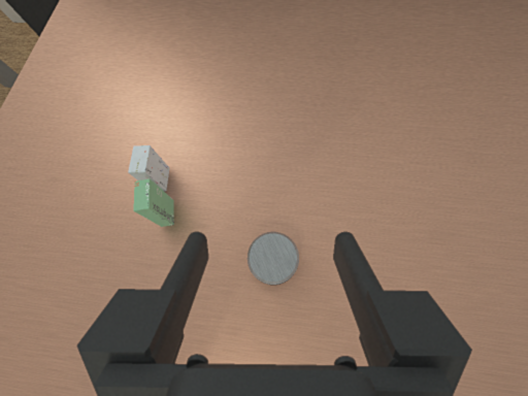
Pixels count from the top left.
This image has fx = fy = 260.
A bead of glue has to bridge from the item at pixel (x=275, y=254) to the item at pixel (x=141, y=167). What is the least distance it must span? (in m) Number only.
0.203

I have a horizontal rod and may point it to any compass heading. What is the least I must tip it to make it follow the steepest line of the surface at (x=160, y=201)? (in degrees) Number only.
90

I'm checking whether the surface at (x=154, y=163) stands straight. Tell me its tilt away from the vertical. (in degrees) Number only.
0

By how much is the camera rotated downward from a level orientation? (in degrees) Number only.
70

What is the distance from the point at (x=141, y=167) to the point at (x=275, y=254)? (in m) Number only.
0.263

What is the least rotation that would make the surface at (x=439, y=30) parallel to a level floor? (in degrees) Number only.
0

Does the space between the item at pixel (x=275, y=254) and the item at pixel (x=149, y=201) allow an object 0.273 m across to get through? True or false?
False

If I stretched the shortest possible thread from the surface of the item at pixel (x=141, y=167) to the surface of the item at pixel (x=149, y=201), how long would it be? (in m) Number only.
0.020

